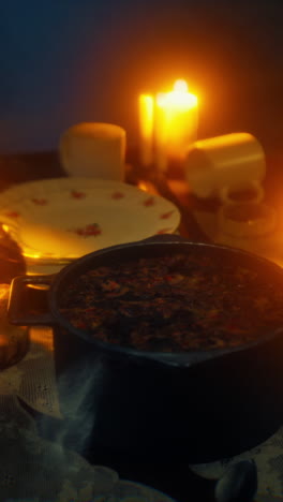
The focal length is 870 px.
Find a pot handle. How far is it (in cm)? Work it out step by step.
Pixel: (19, 301)
Edges: (27, 276), (27, 325)
Size in pixels = 325 - 276 = 49 px
Real size ≈ 4.9 cm
Distance from the camera = focal length × real size / size in pixels = 870 × 4.9 / 49 = 87.0 cm
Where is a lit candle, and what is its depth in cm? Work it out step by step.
Pixel: (175, 123)
Edges: (165, 170), (182, 80)
Size in pixels = √((182 - 165)² + (170 - 80)²) = 92 px
Real size ≈ 13.8 cm
Distance from the camera = focal length × real size / size in pixels = 870 × 13.8 / 92 = 130.5 cm
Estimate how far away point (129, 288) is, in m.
0.908
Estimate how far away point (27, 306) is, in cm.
101.0
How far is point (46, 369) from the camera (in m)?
0.956
